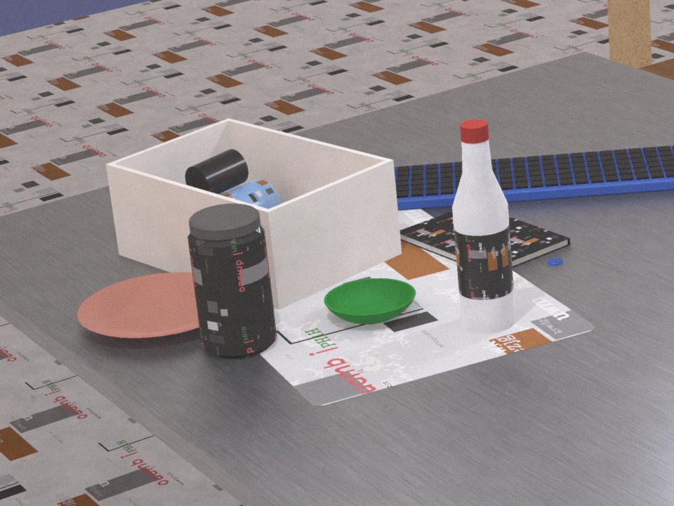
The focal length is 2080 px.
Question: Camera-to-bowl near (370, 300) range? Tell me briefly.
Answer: Roughly 2.37 m.

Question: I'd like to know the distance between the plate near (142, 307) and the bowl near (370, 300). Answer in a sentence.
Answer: I'd say 0.27 m.

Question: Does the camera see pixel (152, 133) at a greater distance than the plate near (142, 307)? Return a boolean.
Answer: true

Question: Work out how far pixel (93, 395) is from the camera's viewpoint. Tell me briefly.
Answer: Somewhere near 4.30 m.

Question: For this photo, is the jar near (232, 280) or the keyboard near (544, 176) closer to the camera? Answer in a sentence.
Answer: I'd say the jar.

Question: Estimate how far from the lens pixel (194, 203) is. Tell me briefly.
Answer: About 2.44 m.

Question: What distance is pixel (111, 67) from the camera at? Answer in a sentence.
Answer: Pixel (111, 67) sits about 6.54 m away.

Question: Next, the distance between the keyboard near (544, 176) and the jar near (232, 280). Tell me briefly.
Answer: approx 0.59 m

